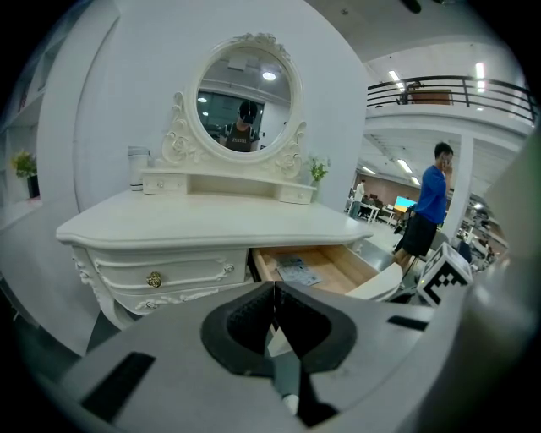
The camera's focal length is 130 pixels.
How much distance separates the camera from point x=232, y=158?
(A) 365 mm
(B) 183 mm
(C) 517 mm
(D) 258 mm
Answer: (C)
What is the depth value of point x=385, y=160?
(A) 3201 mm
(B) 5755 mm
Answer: (A)
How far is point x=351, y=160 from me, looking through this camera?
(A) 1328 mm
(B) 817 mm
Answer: (B)
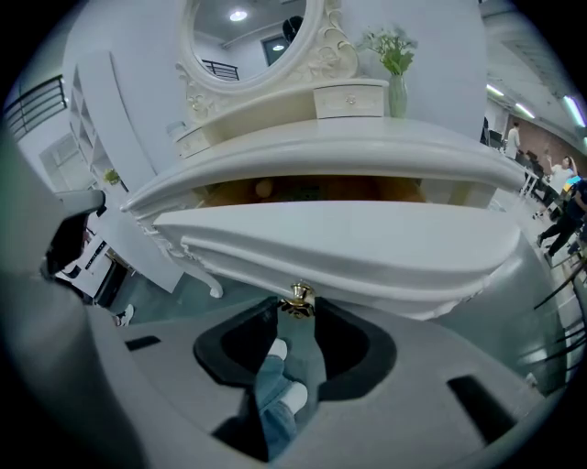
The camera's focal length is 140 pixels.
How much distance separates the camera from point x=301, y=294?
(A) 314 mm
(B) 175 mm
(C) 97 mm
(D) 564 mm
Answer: (C)
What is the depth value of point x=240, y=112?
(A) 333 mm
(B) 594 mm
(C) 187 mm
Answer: (A)
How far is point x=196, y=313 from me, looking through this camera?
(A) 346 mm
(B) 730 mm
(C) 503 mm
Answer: (B)
